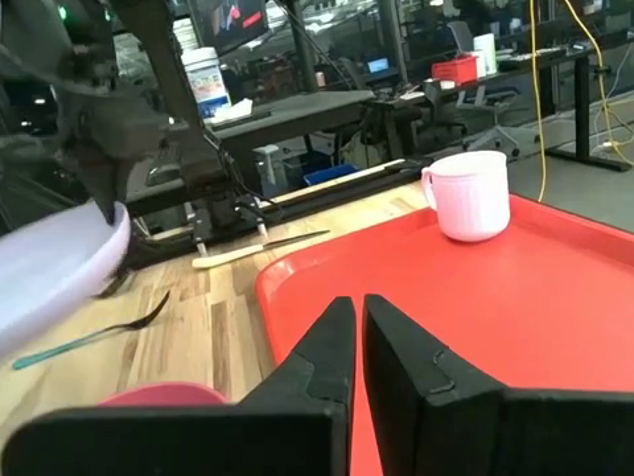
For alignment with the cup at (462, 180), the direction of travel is right.
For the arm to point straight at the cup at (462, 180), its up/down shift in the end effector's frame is 5.0 centimeters down.
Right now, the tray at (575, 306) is 33.6 centimeters from the gripper tips.
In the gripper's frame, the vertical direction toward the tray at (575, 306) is down.
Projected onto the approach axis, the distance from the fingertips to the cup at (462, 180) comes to 37.4 centimeters.
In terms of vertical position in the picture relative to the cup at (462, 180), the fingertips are further down.
